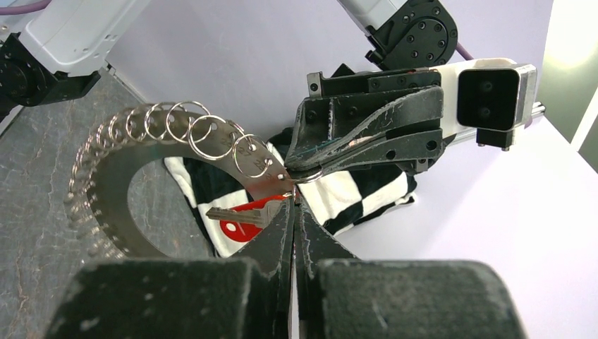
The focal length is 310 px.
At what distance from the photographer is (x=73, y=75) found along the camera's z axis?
34.7 centimetres

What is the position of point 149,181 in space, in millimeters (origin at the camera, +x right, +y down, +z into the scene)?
(-302, 23, 620)

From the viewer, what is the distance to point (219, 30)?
25.99 inches

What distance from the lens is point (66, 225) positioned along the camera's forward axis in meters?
0.437

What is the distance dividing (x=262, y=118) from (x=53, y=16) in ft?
1.827

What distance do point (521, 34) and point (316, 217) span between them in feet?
2.151

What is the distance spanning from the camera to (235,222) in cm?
16.2

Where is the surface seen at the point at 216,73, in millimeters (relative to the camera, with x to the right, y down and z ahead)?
(-194, -234, 730)

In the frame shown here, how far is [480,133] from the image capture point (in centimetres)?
23.1

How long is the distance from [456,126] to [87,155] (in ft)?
0.826

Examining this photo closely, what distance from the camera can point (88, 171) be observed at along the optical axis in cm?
16.5

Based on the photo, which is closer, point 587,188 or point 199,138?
point 199,138

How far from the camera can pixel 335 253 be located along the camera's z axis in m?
0.081

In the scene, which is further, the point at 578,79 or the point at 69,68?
the point at 578,79

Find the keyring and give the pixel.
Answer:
(120, 205)

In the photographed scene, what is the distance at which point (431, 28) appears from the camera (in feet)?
0.865

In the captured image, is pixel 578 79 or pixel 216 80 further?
pixel 578 79

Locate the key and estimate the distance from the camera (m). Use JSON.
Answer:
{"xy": [241, 216], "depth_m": 0.159}

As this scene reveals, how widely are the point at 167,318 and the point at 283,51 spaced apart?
0.742 metres
